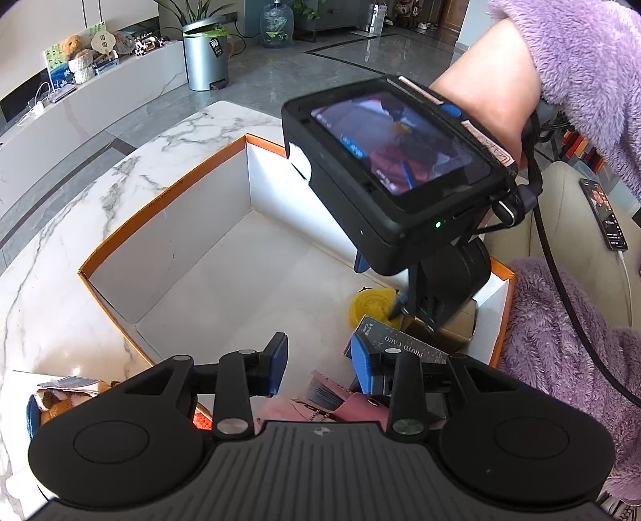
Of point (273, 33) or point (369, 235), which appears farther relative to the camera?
point (273, 33)

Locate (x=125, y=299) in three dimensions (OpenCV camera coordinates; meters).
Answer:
(-0.177, 0.030, 0.228)

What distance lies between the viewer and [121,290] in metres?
0.221

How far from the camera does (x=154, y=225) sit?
0.747 ft

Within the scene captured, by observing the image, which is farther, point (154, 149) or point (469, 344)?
point (154, 149)

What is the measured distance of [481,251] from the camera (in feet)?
0.483

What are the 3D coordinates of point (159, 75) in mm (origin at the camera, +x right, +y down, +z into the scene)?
(-921, -1089, 1263)

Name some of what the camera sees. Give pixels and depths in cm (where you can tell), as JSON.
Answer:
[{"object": "box floor", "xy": [248, 280], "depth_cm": 30.9}, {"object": "marble table", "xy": [120, 168], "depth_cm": 40.4}, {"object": "plush toy", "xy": [59, 400]}, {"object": "orange-rimmed white box", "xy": [192, 225], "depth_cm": 27.4}]

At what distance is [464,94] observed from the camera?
132 millimetres

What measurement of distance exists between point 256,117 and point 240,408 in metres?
0.549

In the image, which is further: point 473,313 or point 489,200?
point 473,313

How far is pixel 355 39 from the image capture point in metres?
2.328

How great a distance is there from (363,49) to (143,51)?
1871 mm

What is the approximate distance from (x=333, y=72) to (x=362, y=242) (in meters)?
2.008

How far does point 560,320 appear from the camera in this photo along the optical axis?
181mm

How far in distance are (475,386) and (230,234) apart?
312mm

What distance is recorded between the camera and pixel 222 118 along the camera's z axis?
497 mm

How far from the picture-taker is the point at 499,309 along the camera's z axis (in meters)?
0.209
